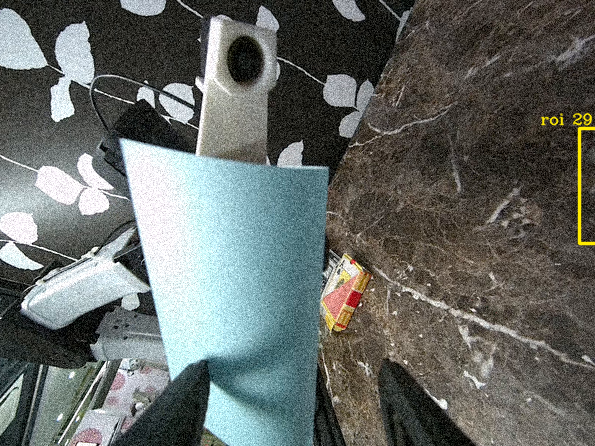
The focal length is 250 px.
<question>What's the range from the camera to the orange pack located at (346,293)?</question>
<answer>16 inches</answer>
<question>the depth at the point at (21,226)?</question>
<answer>23 inches</answer>
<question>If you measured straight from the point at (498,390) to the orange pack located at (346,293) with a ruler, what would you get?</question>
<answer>8 inches</answer>
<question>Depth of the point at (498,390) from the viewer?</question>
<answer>8 inches</answer>
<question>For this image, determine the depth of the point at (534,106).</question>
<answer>10 inches</answer>
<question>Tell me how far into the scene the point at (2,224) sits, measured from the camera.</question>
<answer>22 inches</answer>
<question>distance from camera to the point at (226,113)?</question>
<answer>5 inches</answer>
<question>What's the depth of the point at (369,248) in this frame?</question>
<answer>16 inches</answer>
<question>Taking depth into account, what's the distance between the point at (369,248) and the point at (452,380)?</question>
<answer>8 inches</answer>
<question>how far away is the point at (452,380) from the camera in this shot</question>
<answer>9 inches</answer>
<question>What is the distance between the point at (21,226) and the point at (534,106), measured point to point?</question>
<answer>38 inches</answer>
